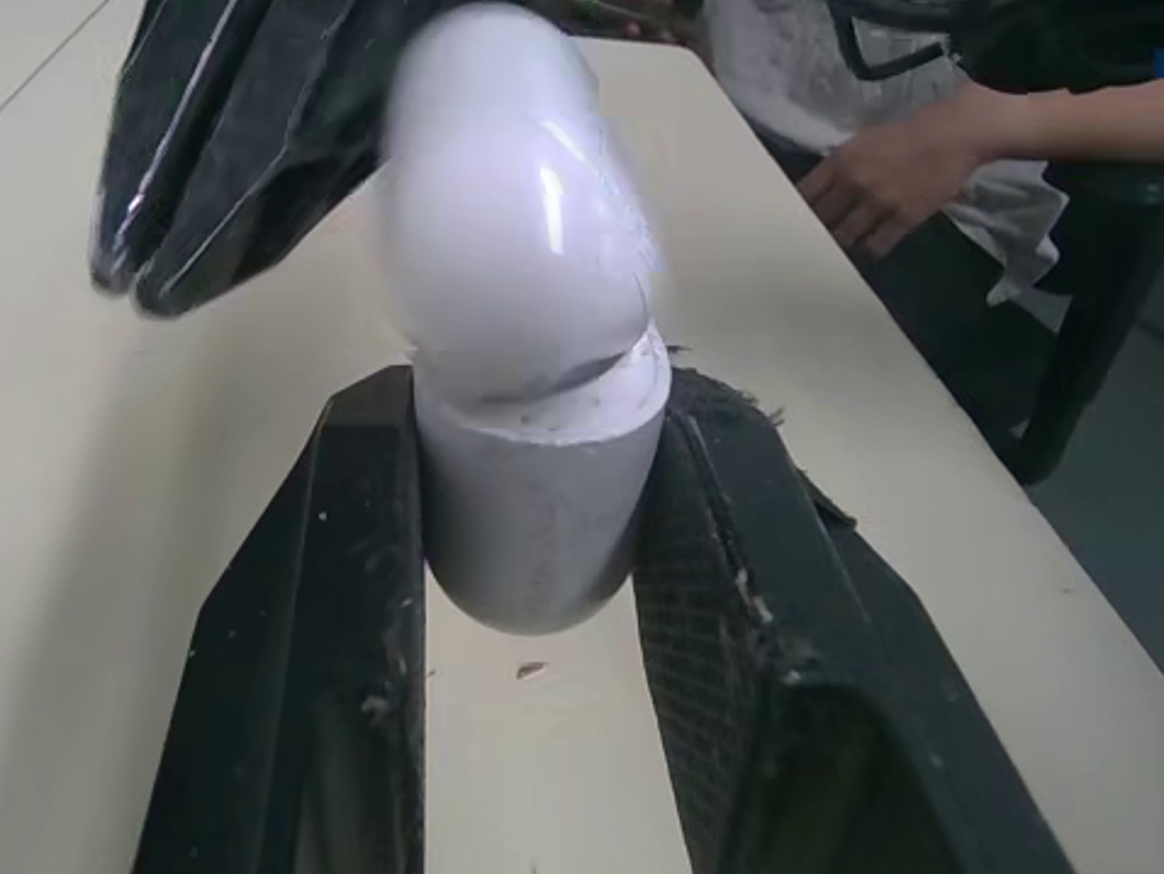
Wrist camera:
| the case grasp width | 18 millimetres |
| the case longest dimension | 53 millimetres |
